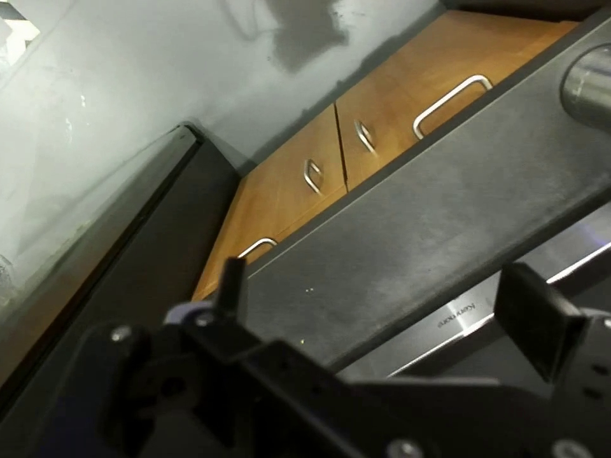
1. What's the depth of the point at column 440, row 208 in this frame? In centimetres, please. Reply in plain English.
It's about 54.3 cm away.
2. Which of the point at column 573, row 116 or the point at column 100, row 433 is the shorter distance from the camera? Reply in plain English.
The point at column 100, row 433 is the nearer one.
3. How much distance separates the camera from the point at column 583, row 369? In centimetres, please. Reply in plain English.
The camera is 9.4 cm from the point at column 583, row 369.
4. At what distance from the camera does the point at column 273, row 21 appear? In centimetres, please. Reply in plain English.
128.6 cm or so.
